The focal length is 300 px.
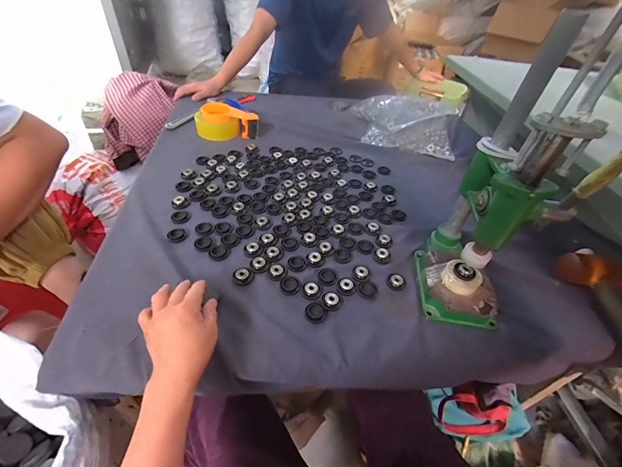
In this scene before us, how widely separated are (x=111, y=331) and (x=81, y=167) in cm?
75.2

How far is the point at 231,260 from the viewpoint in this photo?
0.521 m

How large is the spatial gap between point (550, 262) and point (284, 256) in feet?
1.680

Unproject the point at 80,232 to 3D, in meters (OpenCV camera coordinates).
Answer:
(-0.734, -0.003, 0.961)

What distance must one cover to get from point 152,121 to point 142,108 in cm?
5.2

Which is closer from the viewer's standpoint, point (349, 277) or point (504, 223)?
point (504, 223)

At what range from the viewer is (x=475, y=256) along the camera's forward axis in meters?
0.447

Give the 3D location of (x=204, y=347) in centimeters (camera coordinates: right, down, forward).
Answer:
(-12.6, 13.5, 35.7)

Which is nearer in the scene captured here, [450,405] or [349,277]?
[349,277]

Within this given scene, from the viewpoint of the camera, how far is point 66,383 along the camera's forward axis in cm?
37.3

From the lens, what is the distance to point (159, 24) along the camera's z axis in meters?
2.108

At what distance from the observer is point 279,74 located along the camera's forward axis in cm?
136.9

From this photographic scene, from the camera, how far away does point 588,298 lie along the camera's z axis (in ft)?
1.732

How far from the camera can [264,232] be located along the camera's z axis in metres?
0.579

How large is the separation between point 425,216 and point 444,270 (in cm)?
26.3

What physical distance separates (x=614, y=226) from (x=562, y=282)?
24.2 cm

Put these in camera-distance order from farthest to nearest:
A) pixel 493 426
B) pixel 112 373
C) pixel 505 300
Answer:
pixel 493 426, pixel 505 300, pixel 112 373

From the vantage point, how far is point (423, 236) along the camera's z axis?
0.606 m

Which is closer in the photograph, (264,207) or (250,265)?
(250,265)

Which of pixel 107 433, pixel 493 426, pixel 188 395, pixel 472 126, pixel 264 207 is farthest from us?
pixel 472 126

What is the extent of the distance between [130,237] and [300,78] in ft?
3.644

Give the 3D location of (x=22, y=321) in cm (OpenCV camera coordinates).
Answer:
(-86.3, 26.4, 90.0)

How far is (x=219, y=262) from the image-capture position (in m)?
0.515
